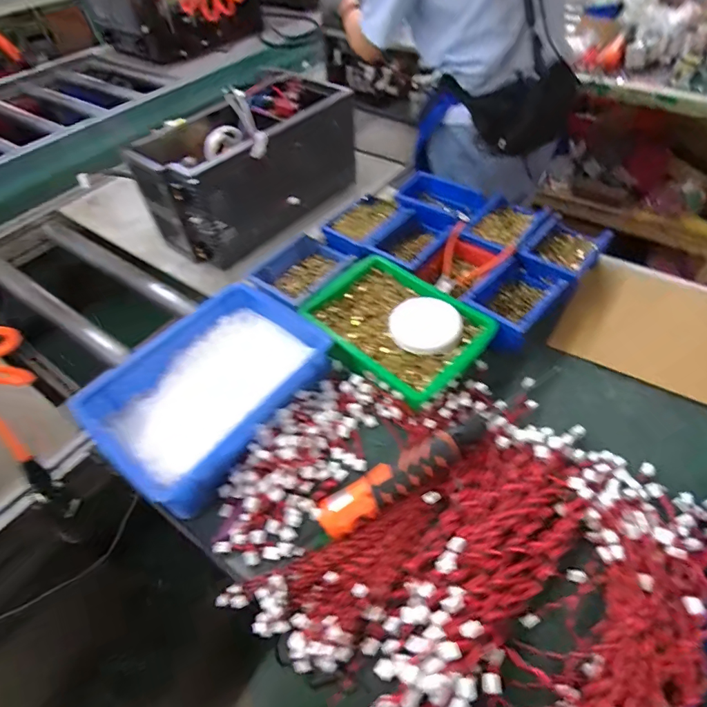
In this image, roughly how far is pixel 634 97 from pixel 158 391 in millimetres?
1570

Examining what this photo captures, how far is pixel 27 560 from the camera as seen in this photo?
970mm

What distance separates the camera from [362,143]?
1179 millimetres

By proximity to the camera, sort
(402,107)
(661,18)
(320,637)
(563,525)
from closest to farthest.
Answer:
(320,637)
(563,525)
(402,107)
(661,18)

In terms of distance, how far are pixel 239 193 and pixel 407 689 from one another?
2.900ft

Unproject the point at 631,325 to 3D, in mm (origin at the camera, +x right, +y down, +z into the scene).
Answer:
(439, -44, 679)

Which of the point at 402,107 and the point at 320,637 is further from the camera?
the point at 402,107

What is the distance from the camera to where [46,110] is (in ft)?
4.609

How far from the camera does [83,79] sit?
135.3 cm

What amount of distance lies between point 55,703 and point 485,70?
66.57 inches

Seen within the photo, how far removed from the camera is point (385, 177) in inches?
41.12

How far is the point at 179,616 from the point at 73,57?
70.19 inches

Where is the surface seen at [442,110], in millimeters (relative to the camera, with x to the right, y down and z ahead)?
(206, -562, 996)

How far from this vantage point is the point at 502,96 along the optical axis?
0.959 meters

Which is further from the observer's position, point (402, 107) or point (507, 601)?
point (402, 107)

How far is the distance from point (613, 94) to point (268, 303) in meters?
1.360

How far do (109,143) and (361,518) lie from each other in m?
1.164

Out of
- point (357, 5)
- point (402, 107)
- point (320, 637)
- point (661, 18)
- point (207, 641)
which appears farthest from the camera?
point (661, 18)

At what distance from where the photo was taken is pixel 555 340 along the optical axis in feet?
2.199

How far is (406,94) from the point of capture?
4.171 feet

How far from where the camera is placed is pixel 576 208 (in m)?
1.651

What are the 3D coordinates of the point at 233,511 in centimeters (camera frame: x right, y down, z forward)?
(-14.7, 19.4, 52.9)

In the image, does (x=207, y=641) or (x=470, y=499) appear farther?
(x=207, y=641)
